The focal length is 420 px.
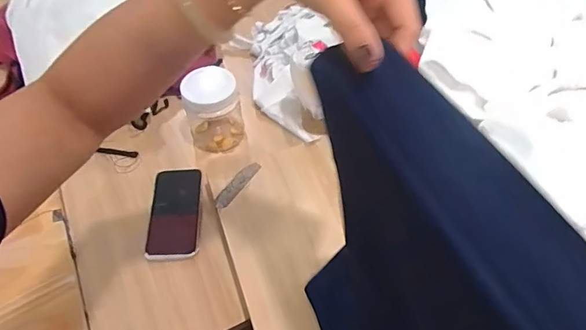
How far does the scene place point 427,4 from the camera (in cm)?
77.8

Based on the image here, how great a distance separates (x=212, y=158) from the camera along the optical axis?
75.5 centimetres

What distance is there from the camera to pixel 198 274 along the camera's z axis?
0.61 meters

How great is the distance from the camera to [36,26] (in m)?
0.81

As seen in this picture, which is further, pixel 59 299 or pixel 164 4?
pixel 59 299

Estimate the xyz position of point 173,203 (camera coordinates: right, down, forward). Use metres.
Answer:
(-0.192, 0.062, 0.678)

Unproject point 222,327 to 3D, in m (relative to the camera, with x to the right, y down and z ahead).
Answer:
(-0.096, 0.222, 0.573)

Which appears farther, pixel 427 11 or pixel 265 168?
pixel 427 11

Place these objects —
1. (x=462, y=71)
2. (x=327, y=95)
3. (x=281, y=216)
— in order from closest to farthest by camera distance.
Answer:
(x=327, y=95) < (x=281, y=216) < (x=462, y=71)

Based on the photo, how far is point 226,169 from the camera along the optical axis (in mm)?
733

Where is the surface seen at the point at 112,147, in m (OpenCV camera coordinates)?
(-0.325, -0.031, 0.759)

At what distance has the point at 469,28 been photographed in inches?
29.66

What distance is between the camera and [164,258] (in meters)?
0.62

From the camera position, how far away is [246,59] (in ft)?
3.08

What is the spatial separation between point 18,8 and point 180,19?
0.66 meters

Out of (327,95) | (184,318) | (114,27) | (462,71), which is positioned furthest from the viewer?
(462,71)

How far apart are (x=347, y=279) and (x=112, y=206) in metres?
0.40

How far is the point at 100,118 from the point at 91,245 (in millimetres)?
341

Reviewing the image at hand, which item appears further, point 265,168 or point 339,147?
point 265,168

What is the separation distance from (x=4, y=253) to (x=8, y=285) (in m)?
0.06

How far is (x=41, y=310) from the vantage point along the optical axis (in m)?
0.57

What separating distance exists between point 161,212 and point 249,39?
1.491 ft

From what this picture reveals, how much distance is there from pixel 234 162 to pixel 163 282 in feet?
0.78
